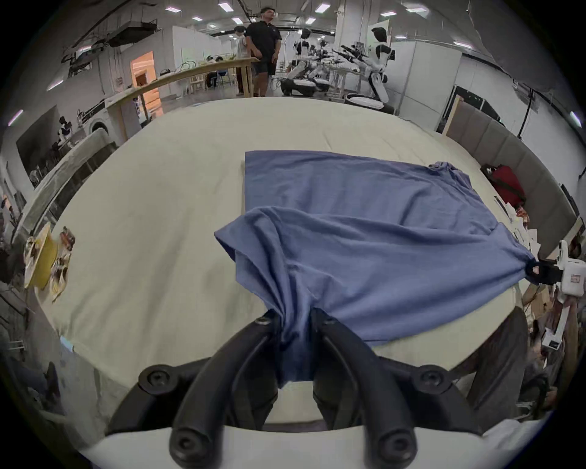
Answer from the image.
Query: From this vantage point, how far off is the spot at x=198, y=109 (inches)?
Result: 25.1
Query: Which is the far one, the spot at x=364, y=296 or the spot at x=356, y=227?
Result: spot at x=356, y=227
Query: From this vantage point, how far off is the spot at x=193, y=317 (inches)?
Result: 5.4
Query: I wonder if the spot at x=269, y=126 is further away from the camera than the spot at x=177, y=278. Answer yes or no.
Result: Yes
